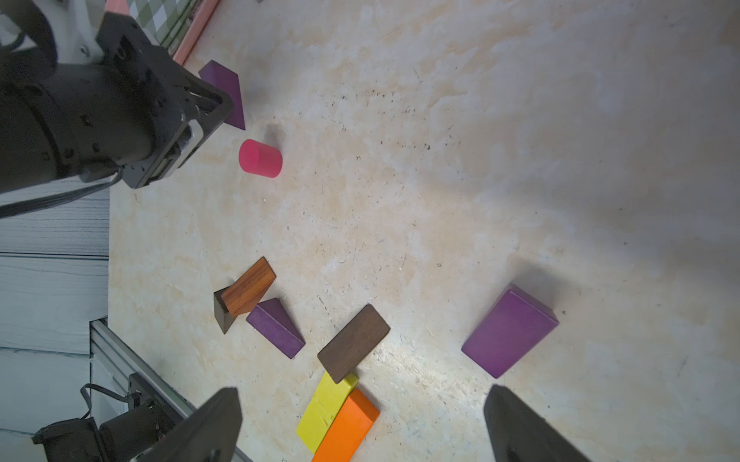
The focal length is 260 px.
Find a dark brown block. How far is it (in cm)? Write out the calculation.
Location: (355, 340)
Edges: (326, 370), (380, 316)
Size in pixels = sqrt((380 - 326)^2 + (370 - 316)^2) = 76 px
Actual size: about 6.4 cm
Distance = focal length * actual size / size in pixels = 260 * 6.4 / 76 = 21.9 cm
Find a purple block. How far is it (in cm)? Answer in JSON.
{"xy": [517, 323], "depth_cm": 15.6}
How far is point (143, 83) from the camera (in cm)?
16.2
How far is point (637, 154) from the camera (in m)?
0.140
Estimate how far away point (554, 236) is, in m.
0.161
